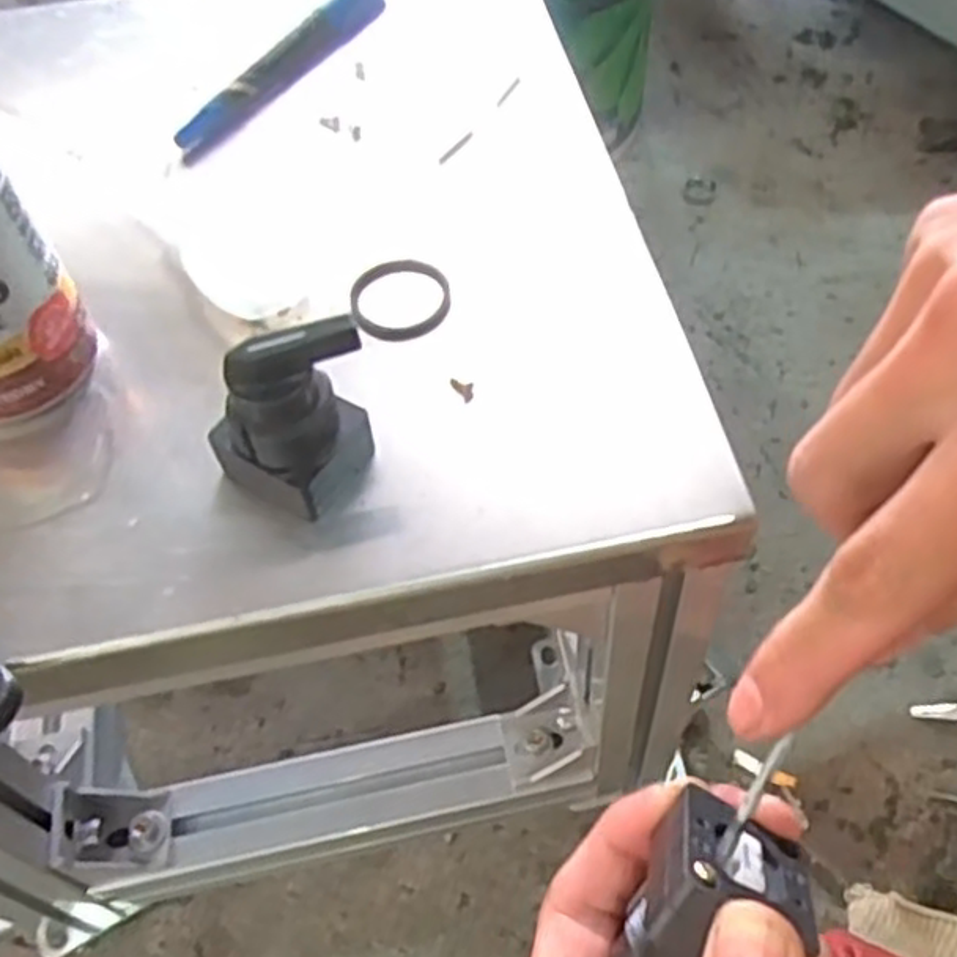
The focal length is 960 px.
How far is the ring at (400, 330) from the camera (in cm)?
32.7
